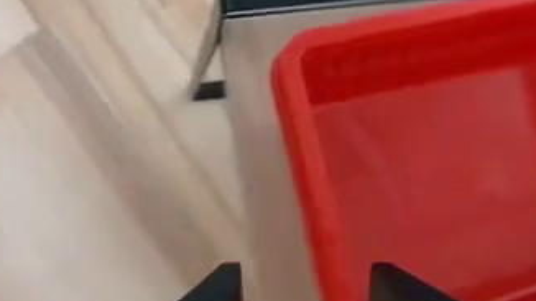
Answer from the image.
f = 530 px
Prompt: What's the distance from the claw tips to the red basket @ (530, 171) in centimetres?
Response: 14.2 cm.

